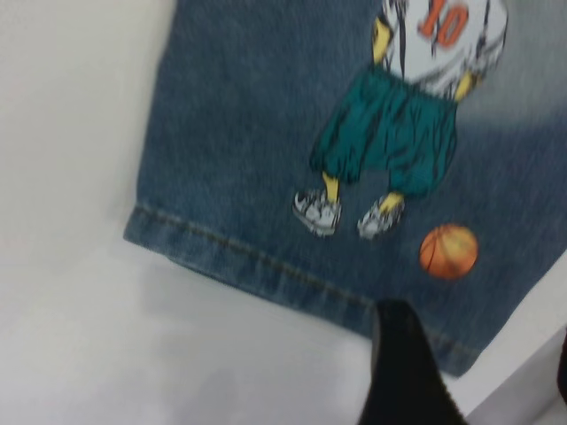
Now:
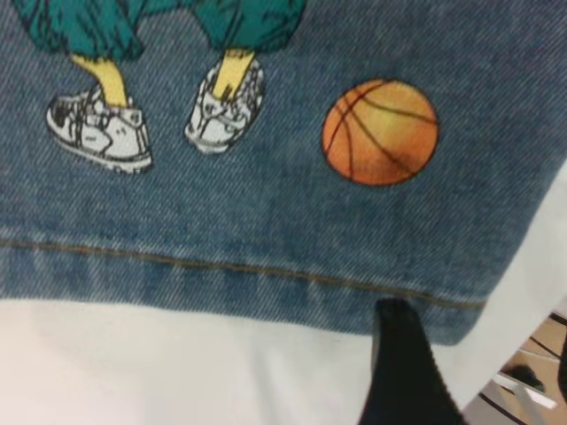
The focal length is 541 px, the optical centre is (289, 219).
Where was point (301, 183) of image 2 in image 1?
[402, 265]
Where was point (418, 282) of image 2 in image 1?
[448, 335]
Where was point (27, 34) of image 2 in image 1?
[310, 159]
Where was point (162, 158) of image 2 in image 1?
[339, 233]
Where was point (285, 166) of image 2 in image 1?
[398, 254]
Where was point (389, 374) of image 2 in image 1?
on the gripper
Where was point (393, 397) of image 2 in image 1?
on the gripper
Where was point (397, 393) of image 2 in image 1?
on the gripper
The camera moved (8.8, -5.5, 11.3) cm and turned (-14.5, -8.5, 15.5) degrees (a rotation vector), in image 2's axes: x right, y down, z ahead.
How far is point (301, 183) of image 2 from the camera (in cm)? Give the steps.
In image 1: (402, 265)
Lens distortion: small
With the camera's turn undone = (402, 265) rotated by (14.5, 8.5, -15.5) degrees = (481, 82)
Disparity in x = 481 - 301 = 180 px
Pixels from centre = 481 - 289 = 192 px
Depth = (focal length * move right - pixels from centre * move ahead) / disparity = (541 * 8.8 - 192 * 11.3) / 180 = (4760.8 - 2169.6) / 180 = 2591.2 / 180 = 14.4 cm
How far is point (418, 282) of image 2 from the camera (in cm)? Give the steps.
In image 1: (448, 335)
Lens distortion: small
With the camera's turn undone = (448, 335) rotated by (14.5, 8.5, -15.5) degrees = (545, 141)
Disparity in y = 141 - 282 = -141 px
Pixels from centre = 141 - 219 = -78 px
Depth = (focal length * move down - pixels from centre * move ahead) / disparity = (541 * (-5.5) - (-78) * 11.3) / (-141) = (-2975.5 - (-881.4)) / (-141) = -2094.1 / (-141) = 14.9 cm
